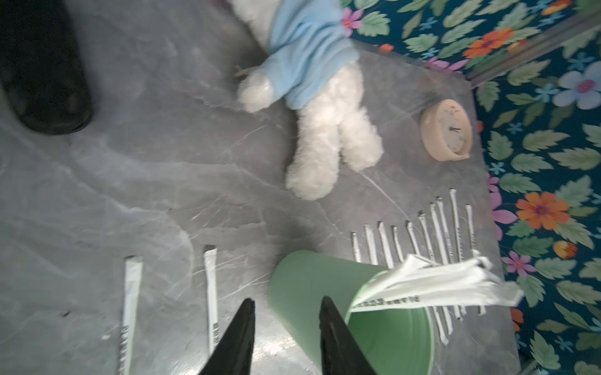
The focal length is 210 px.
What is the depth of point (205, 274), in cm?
26.0
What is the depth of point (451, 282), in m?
0.16
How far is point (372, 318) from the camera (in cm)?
23.2
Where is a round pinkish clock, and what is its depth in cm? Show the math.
Location: (445, 130)
Endpoints: (443, 100), (449, 160)
Size in the image = √((449 - 443)² + (160 - 100)²) = 60 px
Actual size ≈ 12.3 cm
Distance from the camera = focal length × actual size / size in the image = 210 × 12.3 / 60 = 43.0 cm
